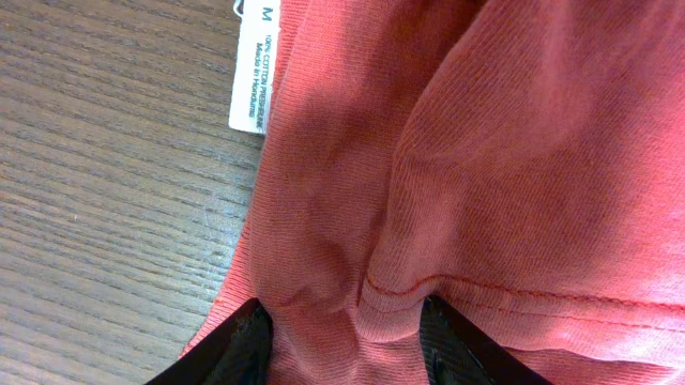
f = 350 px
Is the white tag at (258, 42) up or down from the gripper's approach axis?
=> up
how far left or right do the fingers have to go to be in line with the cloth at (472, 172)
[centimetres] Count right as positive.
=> 3.1
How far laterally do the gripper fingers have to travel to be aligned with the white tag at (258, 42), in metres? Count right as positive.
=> -0.019
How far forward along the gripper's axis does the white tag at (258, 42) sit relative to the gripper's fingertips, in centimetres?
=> 1.8
